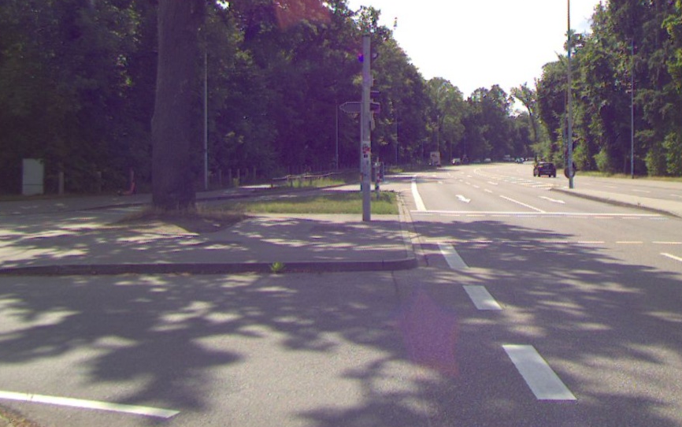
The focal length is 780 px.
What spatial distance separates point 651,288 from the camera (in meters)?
8.60

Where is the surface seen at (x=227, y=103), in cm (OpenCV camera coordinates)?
(-709, -673, 4932)

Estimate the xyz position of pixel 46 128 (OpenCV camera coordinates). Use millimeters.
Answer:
(-12041, -3390, 32479)

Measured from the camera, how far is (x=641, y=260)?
10822 millimetres

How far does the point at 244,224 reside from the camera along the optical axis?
1575 cm

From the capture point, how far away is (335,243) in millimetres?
12355

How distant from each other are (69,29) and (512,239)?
993 inches

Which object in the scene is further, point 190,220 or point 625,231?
point 190,220

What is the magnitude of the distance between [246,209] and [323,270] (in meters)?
9.74

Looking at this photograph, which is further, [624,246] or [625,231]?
[625,231]

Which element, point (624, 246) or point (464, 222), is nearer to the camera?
point (624, 246)

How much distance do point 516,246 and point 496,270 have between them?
257 cm

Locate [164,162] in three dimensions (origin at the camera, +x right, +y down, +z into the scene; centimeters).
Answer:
(-415, -118, 1870)

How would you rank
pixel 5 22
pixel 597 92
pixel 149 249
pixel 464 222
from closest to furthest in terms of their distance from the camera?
pixel 149 249
pixel 464 222
pixel 5 22
pixel 597 92

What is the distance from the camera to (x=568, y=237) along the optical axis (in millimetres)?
13709

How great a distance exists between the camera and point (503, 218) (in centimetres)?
1752

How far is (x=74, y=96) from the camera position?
1164 inches

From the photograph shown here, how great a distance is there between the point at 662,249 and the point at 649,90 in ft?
183

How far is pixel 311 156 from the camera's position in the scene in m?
68.5

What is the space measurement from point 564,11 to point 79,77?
23.5m

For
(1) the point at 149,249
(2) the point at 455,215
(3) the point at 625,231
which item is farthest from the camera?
(2) the point at 455,215

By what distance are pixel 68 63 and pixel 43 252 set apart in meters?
18.7

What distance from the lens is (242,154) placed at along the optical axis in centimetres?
4837
